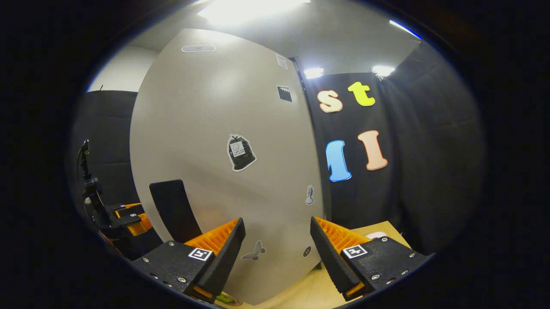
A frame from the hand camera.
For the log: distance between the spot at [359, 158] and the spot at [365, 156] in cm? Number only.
5
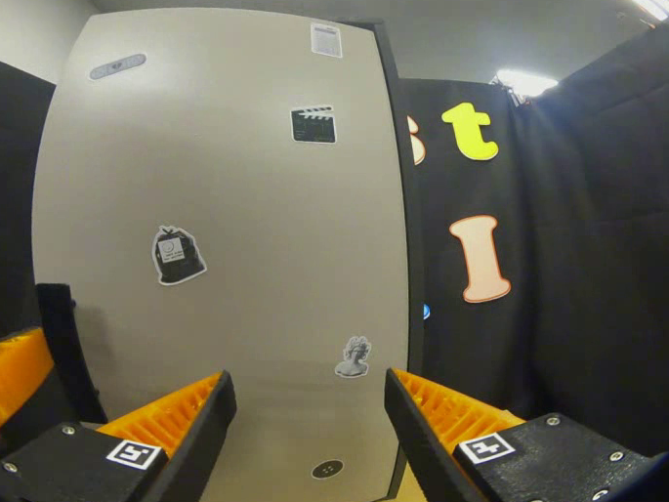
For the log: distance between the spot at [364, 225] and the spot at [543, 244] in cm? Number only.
89
